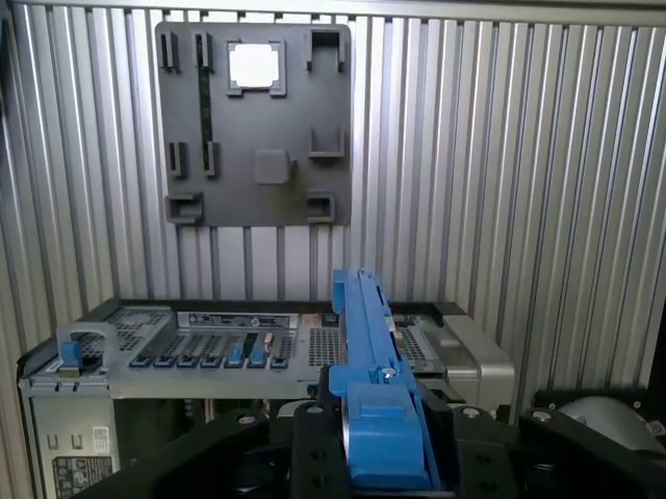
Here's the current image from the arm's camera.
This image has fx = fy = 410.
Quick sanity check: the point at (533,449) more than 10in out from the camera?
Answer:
No
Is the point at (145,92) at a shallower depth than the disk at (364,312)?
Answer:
No
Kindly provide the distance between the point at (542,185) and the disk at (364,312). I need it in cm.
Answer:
40.3
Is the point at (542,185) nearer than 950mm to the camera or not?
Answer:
Yes
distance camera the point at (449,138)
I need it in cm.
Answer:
48.1
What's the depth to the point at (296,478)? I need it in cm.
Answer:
8.7
